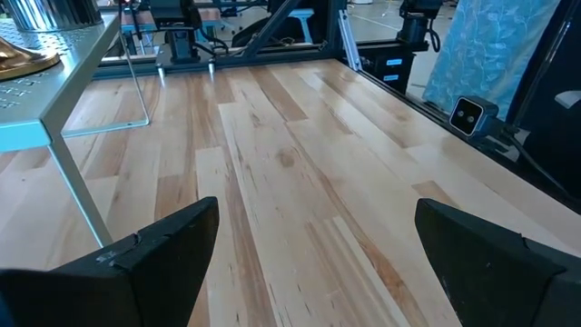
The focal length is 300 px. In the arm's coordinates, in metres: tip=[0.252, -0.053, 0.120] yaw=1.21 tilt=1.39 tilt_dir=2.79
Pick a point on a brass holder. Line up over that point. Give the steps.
Brass holder: at (23, 62)
Spot straight below the gripper: below the picture
Gap right in the picture ≈ -0.169 m
Gap up in the picture ≈ 0.093 m
Picture right, in the arm's axes = (cos(yaw), sin(yaw)) = (cos(1.21), sin(1.21)) = (0.353, 0.936)
Picture up, in the arm's axes = (-sin(yaw), cos(yaw)) = (-0.936, 0.353)
Move = gap right × picture right + gap up × picture up = -0.169 × (0.353, 0.936) + 0.093 × (-0.936, 0.353) = (-0.147, -0.125) m
Goal = tip + move = (0.252, -0.053) + (-0.147, -0.125) = (0.105, -0.178) m
Length of the move = √((-0.147)² + (-0.125)²) = 0.193 m
Already lined up (within 0.02 m)? 0.193 ≥ 0.02, so no
